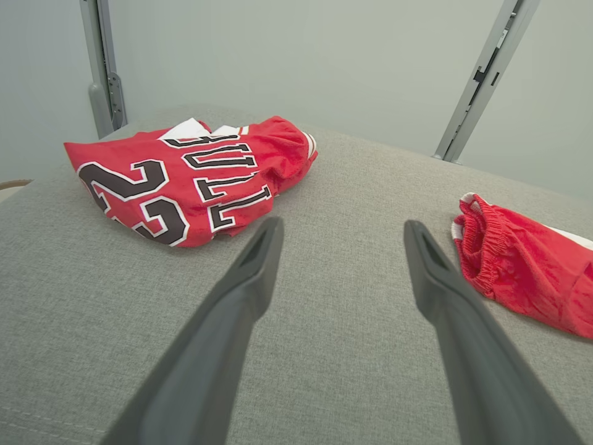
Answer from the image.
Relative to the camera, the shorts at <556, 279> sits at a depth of 23.9 cm.
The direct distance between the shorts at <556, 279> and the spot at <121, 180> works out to 37.9 cm.
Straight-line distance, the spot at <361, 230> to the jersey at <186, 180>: 17.2 cm.
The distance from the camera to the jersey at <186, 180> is 26.3 cm.
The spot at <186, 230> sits 25.0 cm from the camera.
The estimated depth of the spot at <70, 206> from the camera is 29.2 cm.
